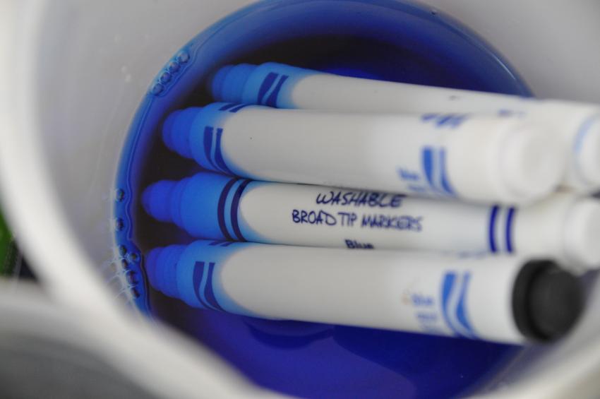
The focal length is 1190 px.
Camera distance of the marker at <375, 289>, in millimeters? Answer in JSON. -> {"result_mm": 256}
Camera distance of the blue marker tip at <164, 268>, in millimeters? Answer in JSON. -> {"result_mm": 292}
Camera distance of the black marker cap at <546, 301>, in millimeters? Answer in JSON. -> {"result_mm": 228}
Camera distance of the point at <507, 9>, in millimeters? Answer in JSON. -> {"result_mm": 292}
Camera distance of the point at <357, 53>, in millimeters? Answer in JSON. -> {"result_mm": 319}
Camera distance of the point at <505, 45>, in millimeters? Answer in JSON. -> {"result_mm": 301}
